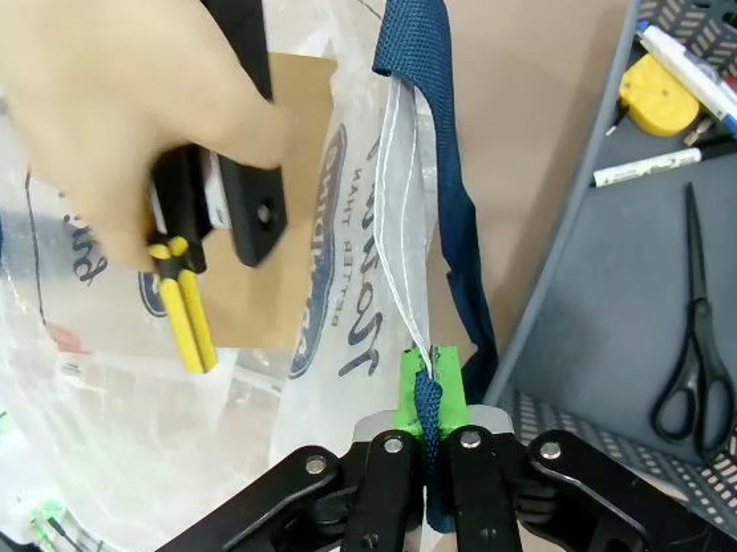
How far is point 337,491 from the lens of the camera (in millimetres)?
94

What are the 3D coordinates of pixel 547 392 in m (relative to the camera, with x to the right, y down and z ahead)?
(0.111, 0.071, 0.279)

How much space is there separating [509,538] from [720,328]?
274mm

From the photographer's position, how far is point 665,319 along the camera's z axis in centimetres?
26.3

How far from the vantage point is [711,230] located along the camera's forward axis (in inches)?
10.21

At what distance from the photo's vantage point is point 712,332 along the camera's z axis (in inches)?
9.93

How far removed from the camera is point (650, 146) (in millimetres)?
266

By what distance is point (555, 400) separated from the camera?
27.7 centimetres

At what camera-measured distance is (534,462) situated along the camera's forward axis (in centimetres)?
9.3

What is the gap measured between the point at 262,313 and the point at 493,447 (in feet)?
0.549

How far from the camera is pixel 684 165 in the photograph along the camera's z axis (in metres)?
0.264

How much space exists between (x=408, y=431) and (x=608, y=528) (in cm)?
5.5

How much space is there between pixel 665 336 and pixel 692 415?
0.189 feet

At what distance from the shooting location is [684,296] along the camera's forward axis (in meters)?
0.261

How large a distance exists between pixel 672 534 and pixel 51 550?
86.2 cm

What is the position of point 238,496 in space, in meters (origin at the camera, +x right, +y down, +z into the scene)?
(-0.026, 0.044, 0.088)

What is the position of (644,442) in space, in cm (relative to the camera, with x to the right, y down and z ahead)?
(17.8, 10.5, 26.3)

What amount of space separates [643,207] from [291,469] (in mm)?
271
